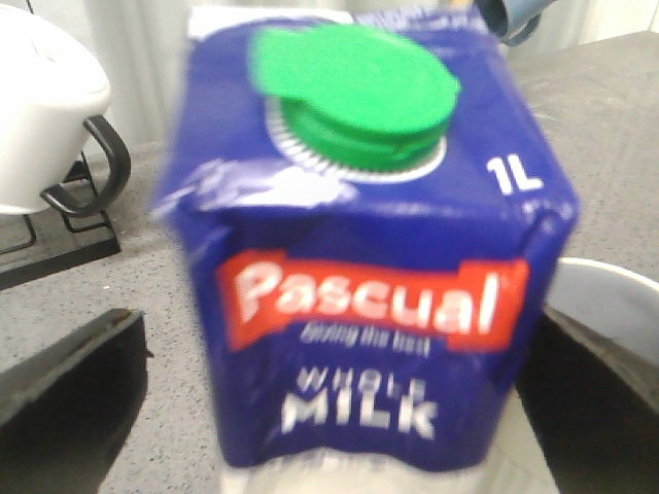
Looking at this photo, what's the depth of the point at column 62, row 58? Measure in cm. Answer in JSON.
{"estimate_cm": 29.1}

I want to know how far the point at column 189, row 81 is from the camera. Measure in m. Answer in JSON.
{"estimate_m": 0.083}

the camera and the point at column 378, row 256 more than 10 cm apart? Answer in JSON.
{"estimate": false}

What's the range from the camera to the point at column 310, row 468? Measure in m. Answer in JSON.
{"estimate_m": 0.090}

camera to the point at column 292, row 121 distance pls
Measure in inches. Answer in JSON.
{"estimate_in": 2.9}

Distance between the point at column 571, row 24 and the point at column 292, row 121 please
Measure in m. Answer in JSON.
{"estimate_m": 0.792}

